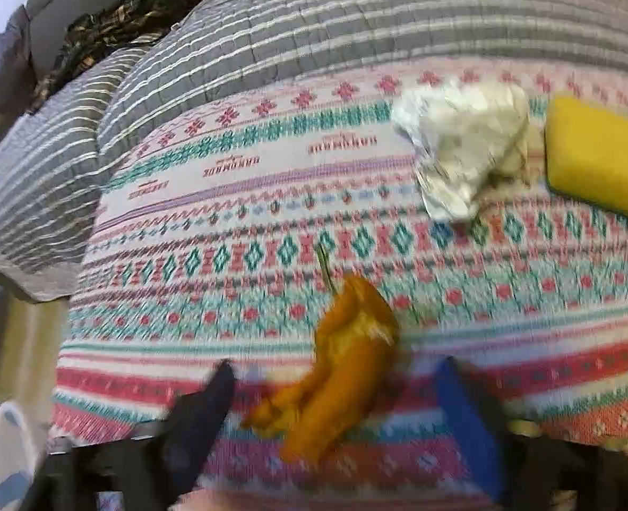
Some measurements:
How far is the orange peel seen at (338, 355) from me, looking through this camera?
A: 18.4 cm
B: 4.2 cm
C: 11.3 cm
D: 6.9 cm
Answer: C
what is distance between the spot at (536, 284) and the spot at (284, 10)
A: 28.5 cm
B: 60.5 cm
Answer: A
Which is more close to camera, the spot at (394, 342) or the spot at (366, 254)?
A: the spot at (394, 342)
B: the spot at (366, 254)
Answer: A
